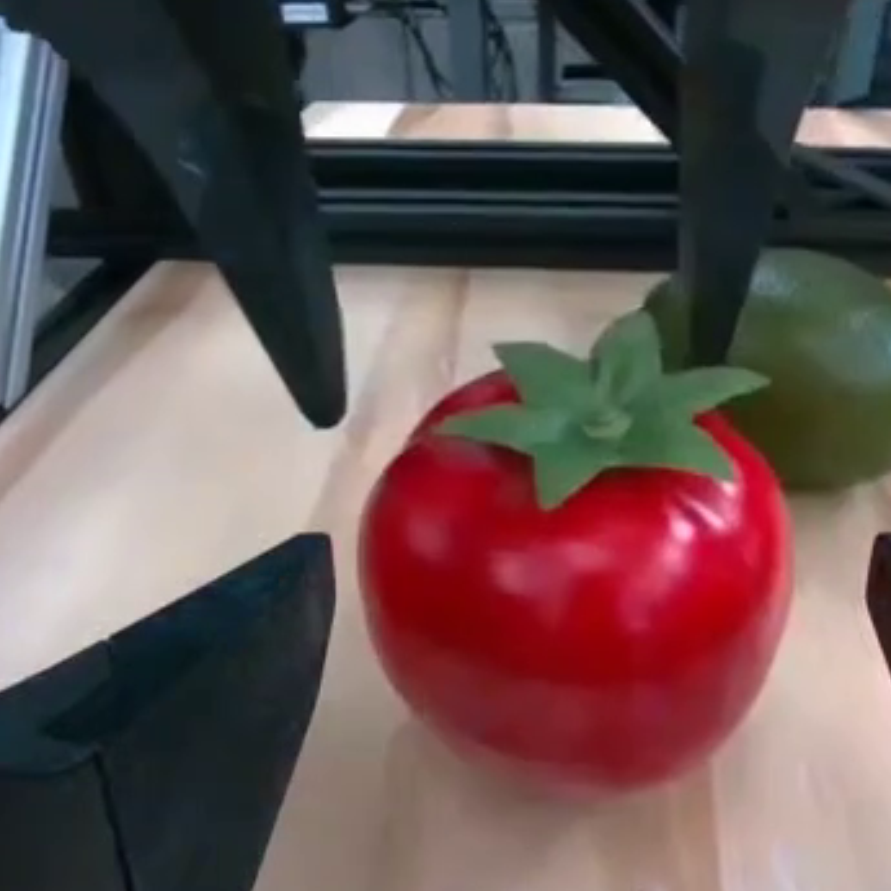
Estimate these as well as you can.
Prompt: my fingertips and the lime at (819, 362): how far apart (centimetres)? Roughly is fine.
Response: about 9 cm

